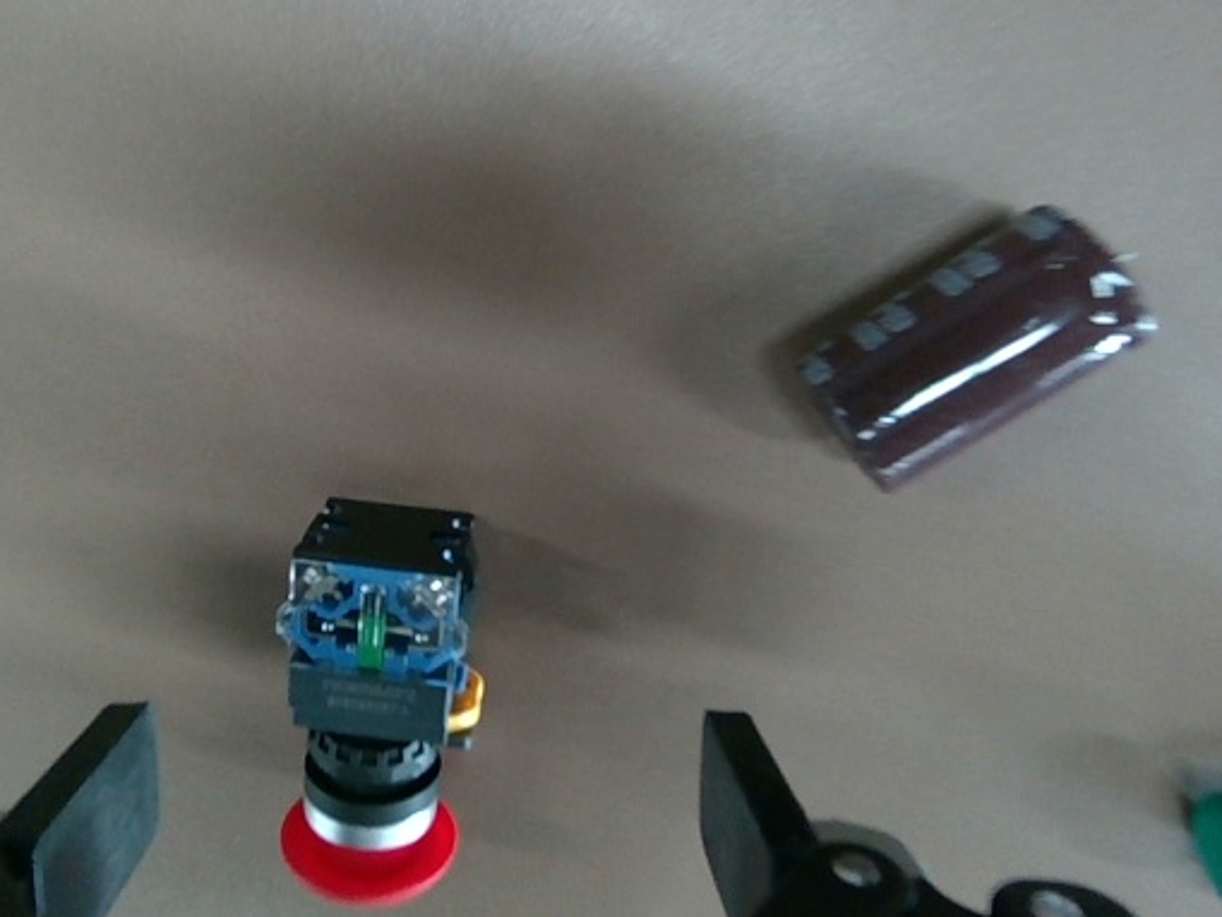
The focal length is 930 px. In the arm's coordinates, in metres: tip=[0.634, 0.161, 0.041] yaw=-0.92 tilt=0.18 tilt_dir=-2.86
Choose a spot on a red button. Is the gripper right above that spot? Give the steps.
Red button: pixel (370, 711)
Going straight down, the gripper lands at: (448, 672)
Offset right in the image ≈ -0.016 m
Offset up in the image ≈ -0.008 m
Image right, in the arm's axes = (cos(yaw), sin(yaw)) = (cos(-0.92), sin(-0.92)) = (0.606, -0.796)
Image up, in the arm's axes = (-sin(yaw), cos(yaw)) = (0.796, 0.606)
Move = offset right × image right + offset up × image up = -0.016 × (0.606, -0.796) + (-0.008) × (0.796, 0.606) = (-0.016, 0.008) m
Goal = tip + move = (0.634, 0.161) + (-0.016, 0.008) = (0.618, 0.169) m
Distance to move = √((-0.016)² + 0.008²) = 0.018 m
Lined up (within 0.02 m)? 0.018 < 0.02, so yes
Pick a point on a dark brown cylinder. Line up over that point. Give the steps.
Dark brown cylinder: pixel (973, 344)
Going straight down, the gripper lands at: (448, 672)
Offset right in the image ≈ 0.091 m
Offset up in the image ≈ 0.067 m
Image right, in the arm's axes = (cos(yaw), sin(yaw)) = (cos(-0.92), sin(-0.92)) = (0.606, -0.796)
Image up, in the arm's axes = (-sin(yaw), cos(yaw)) = (0.796, 0.606)
Move = offset right × image right + offset up × image up = 0.091 × (0.606, -0.796) + 0.067 × (0.796, 0.606) = (0.108, -0.032) m
Goal = tip + move = (0.634, 0.161) + (0.108, -0.032) = (0.742, 0.129) m
Distance to move = √(0.108² + (-0.032)²) = 0.113 m
Lined up already (within 0.02 m)? 0.113 ≥ 0.02, so no
